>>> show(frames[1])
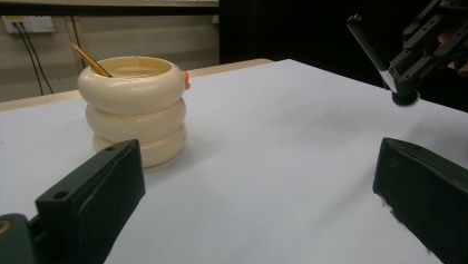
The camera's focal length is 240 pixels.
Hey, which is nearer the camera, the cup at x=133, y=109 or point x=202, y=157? The cup at x=133, y=109.
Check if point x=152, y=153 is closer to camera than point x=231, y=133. Yes.
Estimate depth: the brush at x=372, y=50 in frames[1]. 21.2 centimetres.
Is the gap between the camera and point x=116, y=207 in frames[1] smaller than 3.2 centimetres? No.
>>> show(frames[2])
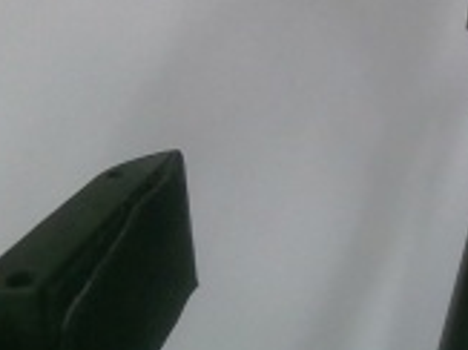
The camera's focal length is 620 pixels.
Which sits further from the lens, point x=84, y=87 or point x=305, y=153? Point x=84, y=87.
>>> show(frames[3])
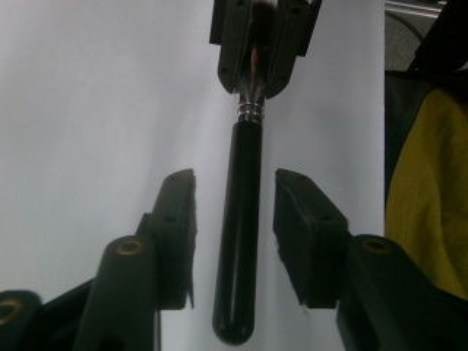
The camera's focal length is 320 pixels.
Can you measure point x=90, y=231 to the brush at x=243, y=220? 10.1 centimetres.
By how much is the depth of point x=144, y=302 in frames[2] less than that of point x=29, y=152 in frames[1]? 18.3 centimetres.
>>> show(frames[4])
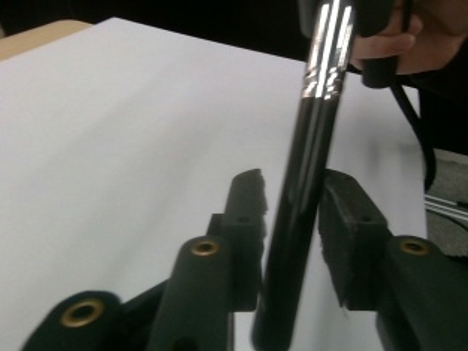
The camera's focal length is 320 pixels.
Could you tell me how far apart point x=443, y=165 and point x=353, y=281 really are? 161.3 centimetres.
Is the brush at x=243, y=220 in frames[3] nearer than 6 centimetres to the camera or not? No.
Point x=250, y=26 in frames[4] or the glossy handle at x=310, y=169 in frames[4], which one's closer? The glossy handle at x=310, y=169 in frames[4].
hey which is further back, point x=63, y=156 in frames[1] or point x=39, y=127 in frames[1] Point x=39, y=127 in frames[1].
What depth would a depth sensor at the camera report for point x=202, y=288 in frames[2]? 21.6 centimetres.
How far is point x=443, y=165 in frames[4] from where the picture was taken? 139.4 centimetres.
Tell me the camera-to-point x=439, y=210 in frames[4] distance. 115.8 centimetres.
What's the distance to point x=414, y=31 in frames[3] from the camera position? 111.7 centimetres.
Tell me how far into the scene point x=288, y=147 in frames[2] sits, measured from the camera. 23.6 centimetres.
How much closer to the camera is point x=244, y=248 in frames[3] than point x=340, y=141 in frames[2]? 13.8 centimetres.
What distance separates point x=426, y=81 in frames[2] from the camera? 23.7 centimetres.
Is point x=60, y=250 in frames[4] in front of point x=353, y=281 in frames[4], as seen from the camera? No.
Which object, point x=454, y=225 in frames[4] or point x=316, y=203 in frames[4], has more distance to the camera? Point x=454, y=225 in frames[4].
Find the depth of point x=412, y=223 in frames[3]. 25.8 centimetres.
